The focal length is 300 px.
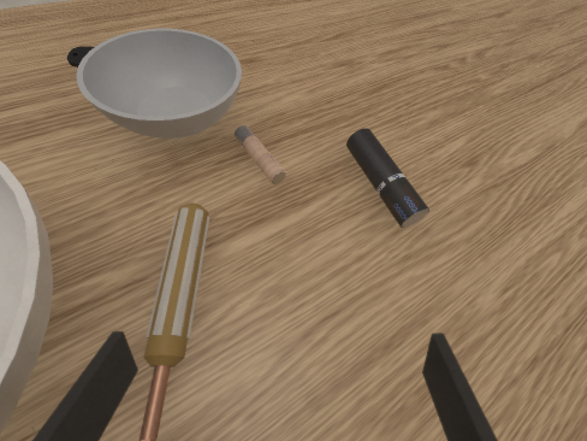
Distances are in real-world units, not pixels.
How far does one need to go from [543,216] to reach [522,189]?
0.021 m

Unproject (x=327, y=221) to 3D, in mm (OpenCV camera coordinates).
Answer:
(19, 0, 169)

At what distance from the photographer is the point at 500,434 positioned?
12.4cm

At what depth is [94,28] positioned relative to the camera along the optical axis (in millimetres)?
241

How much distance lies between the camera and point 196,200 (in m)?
0.167

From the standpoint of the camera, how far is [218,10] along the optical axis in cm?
27.8

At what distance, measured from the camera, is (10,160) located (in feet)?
0.552

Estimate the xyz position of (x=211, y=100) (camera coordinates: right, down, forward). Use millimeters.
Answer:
(-57, -82, 204)

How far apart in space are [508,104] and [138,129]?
286 millimetres

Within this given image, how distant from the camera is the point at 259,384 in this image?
125mm

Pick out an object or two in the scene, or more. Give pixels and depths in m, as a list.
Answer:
- bowl [161,81]: 0.206 m
- battery [260,154]: 0.176 m
- screwdriver [171,319]: 0.120 m

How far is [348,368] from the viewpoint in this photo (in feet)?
0.429

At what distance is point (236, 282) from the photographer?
0.146m
